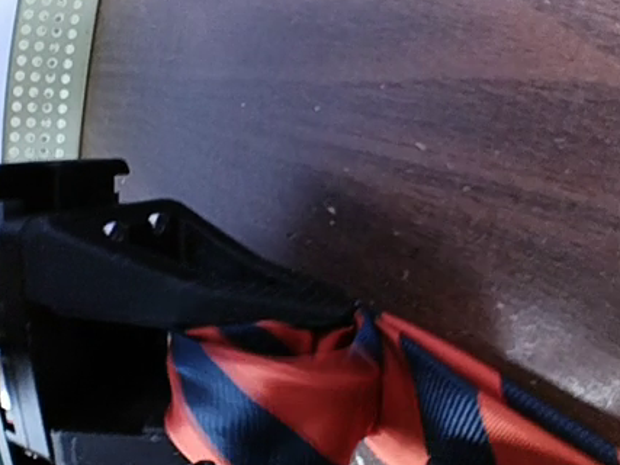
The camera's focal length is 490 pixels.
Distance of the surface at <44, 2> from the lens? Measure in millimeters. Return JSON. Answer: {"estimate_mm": 383}
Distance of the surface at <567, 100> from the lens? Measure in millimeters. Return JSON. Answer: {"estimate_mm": 80}
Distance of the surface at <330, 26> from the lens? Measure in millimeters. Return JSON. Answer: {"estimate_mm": 135}
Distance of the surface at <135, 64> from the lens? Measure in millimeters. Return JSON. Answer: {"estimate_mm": 298}
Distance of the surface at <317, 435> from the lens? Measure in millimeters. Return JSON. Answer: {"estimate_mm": 95}
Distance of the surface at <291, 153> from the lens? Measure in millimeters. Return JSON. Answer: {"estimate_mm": 152}
